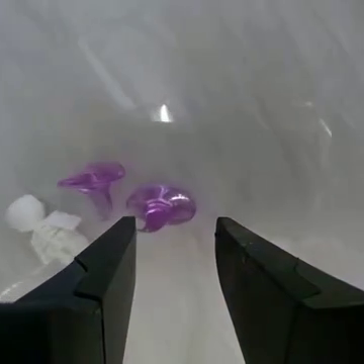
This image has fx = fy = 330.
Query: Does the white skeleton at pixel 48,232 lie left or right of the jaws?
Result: The white skeleton at pixel 48,232 lies to the gripper's left.
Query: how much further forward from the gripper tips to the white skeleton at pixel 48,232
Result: In the pointing direction, the distance still to close between the jaws and the white skeleton at pixel 48,232 is 1.1 cm.
